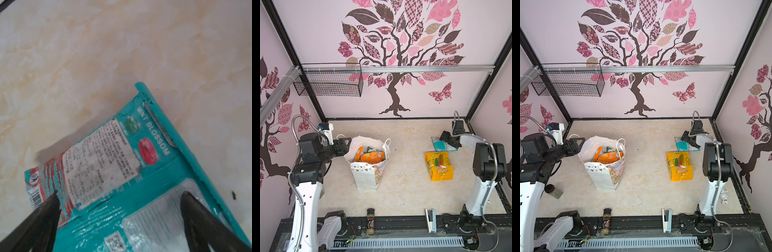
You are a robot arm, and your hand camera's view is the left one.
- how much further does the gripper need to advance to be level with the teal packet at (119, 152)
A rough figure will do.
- 0.03 m
